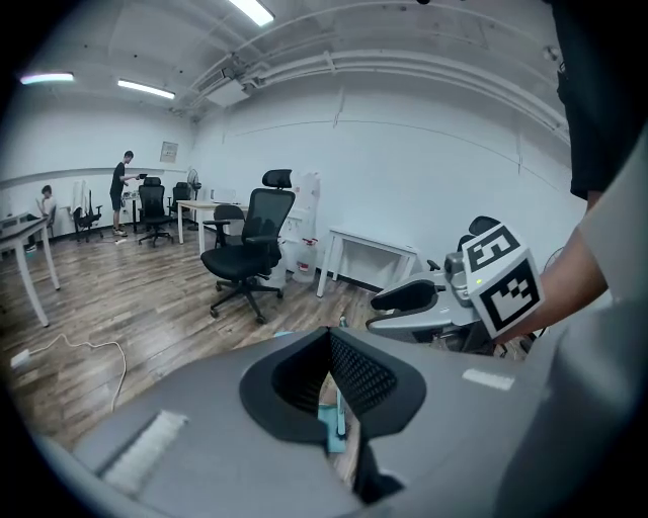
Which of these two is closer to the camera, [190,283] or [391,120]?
[190,283]

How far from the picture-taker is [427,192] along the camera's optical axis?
4.795ft

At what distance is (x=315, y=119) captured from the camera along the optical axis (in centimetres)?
169.8

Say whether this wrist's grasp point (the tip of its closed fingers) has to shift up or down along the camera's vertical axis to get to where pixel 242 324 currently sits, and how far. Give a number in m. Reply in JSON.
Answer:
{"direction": "down", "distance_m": 0.464}

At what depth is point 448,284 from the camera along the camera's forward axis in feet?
0.51

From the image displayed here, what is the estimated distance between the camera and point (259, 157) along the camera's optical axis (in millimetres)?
2136

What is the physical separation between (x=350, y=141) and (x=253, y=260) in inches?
70.38

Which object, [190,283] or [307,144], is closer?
[190,283]

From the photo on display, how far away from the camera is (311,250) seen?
1.80m

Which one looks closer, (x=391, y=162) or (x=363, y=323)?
(x=363, y=323)

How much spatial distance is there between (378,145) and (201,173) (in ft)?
12.66

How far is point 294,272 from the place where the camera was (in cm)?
188.1

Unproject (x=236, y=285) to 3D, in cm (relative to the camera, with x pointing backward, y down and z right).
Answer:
(-131.3, 27.7, -84.2)

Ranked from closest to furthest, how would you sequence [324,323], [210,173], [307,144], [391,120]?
[324,323]
[391,120]
[307,144]
[210,173]

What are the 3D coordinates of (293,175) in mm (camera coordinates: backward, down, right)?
(-1759, -1017, -404)

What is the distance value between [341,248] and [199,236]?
1.90 m

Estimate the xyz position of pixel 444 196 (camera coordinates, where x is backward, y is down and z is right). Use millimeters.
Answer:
(-1399, -676, 1345)

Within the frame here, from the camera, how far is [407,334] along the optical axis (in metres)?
0.15

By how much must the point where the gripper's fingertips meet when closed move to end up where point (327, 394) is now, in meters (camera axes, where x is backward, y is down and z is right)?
(-0.568, 0.712, 0.003)

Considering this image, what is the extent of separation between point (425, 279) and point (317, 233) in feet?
6.33

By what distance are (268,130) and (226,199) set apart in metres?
1.34

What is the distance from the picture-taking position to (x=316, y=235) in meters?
2.08

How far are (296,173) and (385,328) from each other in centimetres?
197.5

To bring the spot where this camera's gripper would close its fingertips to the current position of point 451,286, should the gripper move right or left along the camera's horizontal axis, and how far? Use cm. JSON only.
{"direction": "right", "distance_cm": 13.7}

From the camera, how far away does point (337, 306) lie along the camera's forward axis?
1.53m

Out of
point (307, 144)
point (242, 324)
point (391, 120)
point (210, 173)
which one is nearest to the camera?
point (242, 324)

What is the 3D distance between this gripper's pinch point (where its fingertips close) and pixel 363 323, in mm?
1399
